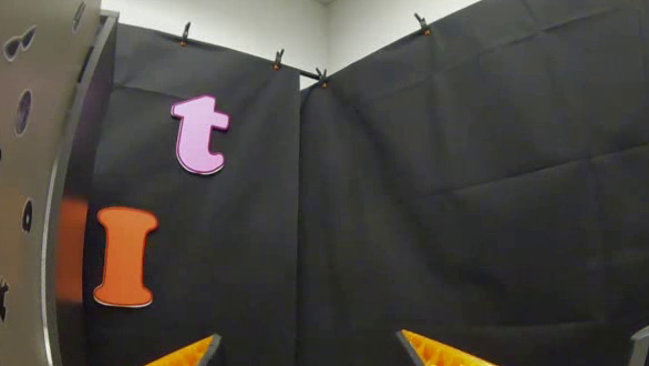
Question: From this vantage point, how far off is the spot at (41, 243)? A rough figure will do.
Answer: About 38 cm.

Question: Which one is more distant from the lens: the spot at (95, 43) or the spot at (356, 221)?
Answer: The spot at (356, 221).

Question: Distance, the spot at (95, 43) to the spot at (205, 322)? A rough figure will do.
Answer: About 94 cm.

Question: Let me check the distance from the spot at (337, 348) to the spot at (356, 221). A rough figure will do.
Answer: About 47 cm.

